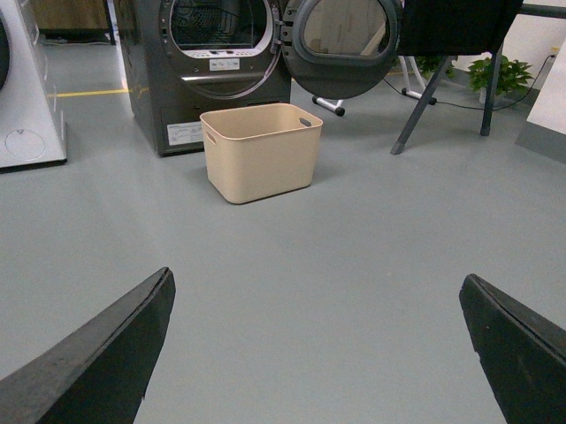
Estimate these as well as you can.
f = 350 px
Operator: how far away is pixel (x=110, y=317) from the camera in this shot
In inches, please. Round it.
Robot: Somewhere near 3 inches.
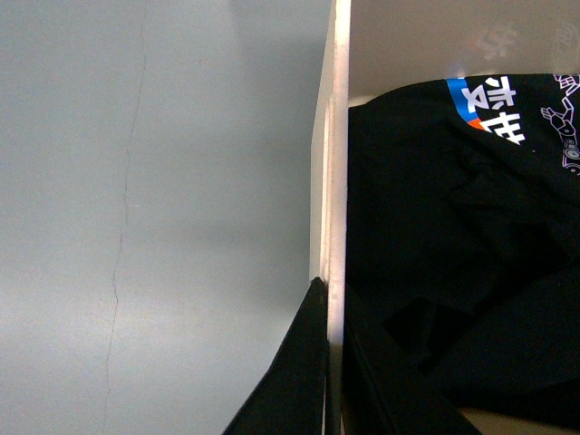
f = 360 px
Operator: how far away is pixel (x=82, y=319) from the camera in this shot
In inches, please. Round it.
Robot: Somewhere near 13 inches.
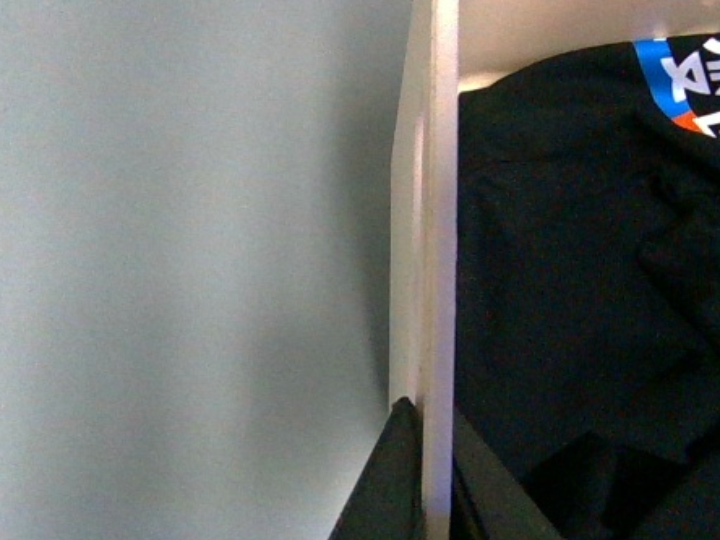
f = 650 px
Operator: how far away is pixel (x=693, y=195) from the camera in this shot
In inches, please. Round it.
Robot: Somewhere near 11 inches.
